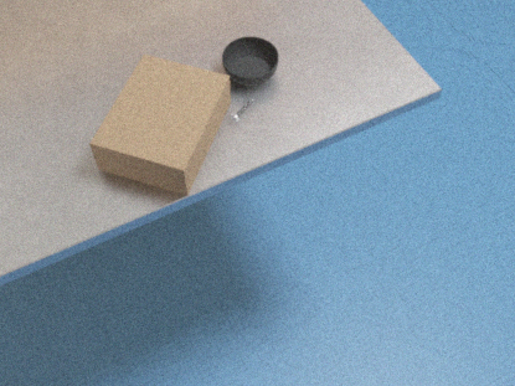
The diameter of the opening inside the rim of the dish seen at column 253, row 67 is 0.102 m.
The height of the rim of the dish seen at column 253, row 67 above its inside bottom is 0.038 m.
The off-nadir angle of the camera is 32 degrees.
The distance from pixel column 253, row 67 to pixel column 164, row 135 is 0.269 m.
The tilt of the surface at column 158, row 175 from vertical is 0 degrees.
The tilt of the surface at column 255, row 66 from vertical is 90 degrees.
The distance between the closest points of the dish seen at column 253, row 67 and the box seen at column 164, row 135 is 0.032 m.
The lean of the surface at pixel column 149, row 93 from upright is 90 degrees.
